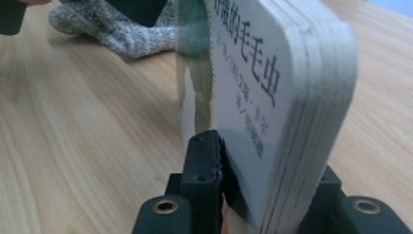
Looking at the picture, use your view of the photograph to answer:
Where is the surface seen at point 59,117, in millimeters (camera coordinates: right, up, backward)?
(-107, -1, -236)

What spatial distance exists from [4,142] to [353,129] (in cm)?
24.8

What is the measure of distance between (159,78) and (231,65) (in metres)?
0.215

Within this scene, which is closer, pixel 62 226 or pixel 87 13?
pixel 62 226

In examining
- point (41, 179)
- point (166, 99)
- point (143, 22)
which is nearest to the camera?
point (143, 22)

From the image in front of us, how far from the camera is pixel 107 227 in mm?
163

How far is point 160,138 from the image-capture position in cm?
22.1

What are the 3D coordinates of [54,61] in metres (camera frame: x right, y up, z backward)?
(-0.142, 0.052, -0.304)

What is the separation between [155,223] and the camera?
60 millimetres

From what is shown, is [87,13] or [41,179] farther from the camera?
[87,13]

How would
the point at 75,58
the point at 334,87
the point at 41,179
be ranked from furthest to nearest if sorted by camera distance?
the point at 75,58 > the point at 41,179 > the point at 334,87

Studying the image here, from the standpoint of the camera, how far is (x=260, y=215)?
6.2 cm

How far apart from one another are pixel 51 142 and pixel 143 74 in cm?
10.5

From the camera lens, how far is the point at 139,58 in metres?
0.313

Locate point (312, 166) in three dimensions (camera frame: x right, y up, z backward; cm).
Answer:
(1.9, -0.9, -5.4)

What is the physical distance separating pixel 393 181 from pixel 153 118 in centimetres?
17.1

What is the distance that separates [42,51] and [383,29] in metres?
0.403

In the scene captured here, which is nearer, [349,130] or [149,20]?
[149,20]

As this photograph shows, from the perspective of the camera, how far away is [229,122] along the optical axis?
83 millimetres

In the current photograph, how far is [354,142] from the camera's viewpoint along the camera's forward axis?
0.736ft

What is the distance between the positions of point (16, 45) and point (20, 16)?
12.0 centimetres

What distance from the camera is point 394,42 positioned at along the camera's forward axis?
37.2 cm

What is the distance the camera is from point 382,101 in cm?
26.9
